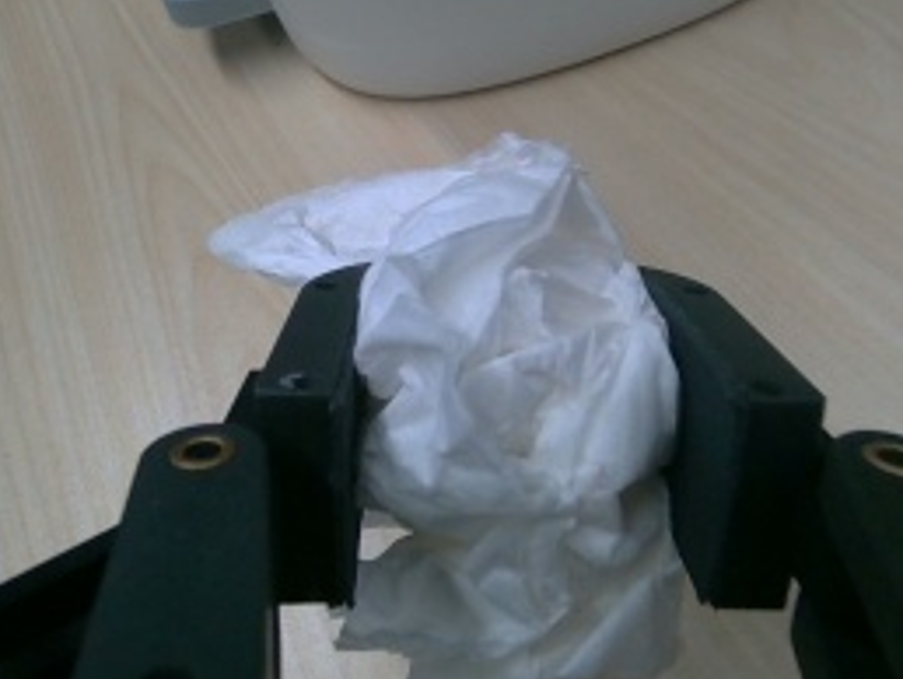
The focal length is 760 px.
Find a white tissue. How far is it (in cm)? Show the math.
Location: (512, 351)
Edges: (363, 471), (674, 374)
Size in pixels = √((674 − 363)² + (471 − 374)²) = 326 px
Physical size ≈ 3.4 cm
Distance = focal length × physical size / size in pixels = 760 × 3.4 / 326 = 7.9 cm
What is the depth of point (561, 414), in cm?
8.0
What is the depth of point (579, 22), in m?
0.206
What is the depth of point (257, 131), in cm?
22.8
